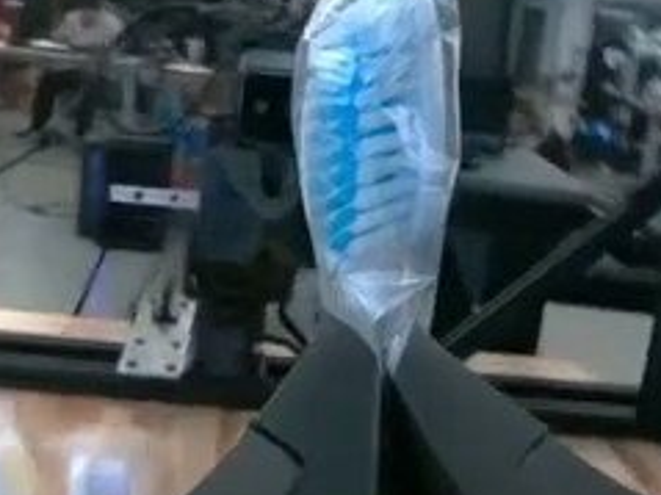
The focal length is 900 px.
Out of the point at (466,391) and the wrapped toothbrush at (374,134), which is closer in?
point at (466,391)
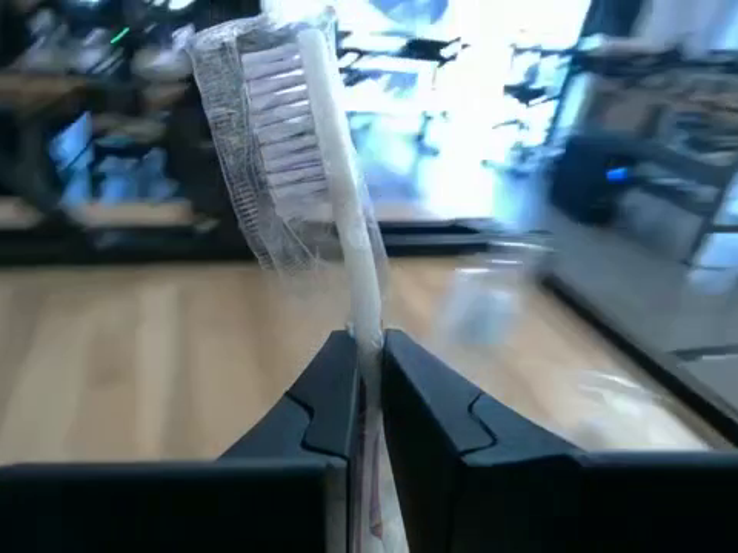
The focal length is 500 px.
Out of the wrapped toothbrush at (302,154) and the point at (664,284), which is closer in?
wrapped toothbrush at (302,154)
